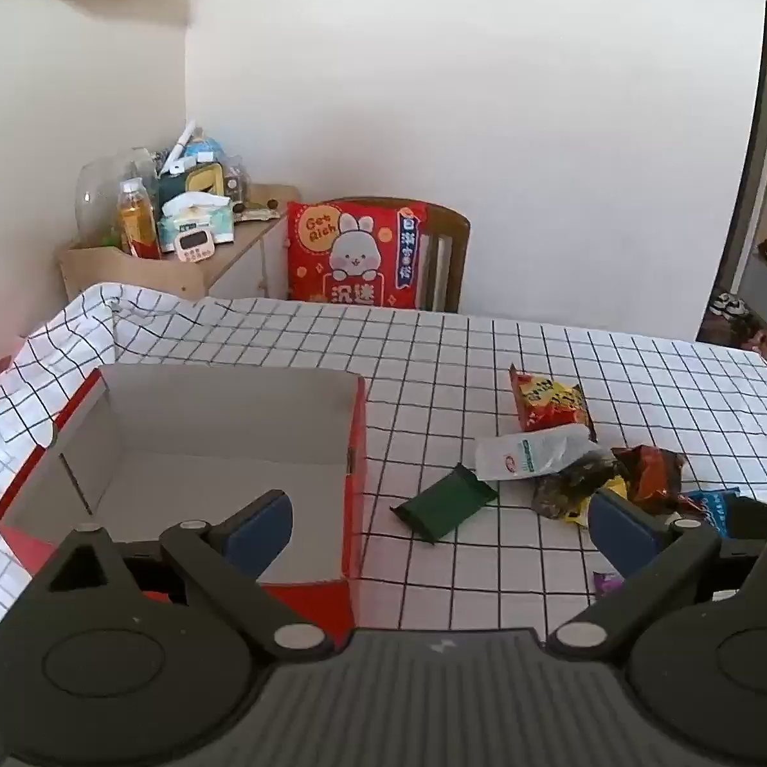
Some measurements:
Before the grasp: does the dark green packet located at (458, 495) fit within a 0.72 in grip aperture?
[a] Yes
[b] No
[b] No

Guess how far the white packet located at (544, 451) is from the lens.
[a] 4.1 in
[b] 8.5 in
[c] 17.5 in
[c] 17.5 in

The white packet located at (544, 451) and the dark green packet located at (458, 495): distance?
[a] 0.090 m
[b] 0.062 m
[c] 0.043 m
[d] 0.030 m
[a] 0.090 m

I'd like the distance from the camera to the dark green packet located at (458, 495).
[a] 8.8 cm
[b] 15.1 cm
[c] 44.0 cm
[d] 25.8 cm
[c] 44.0 cm

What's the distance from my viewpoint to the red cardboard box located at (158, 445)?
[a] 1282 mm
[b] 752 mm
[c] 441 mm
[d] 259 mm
[c] 441 mm

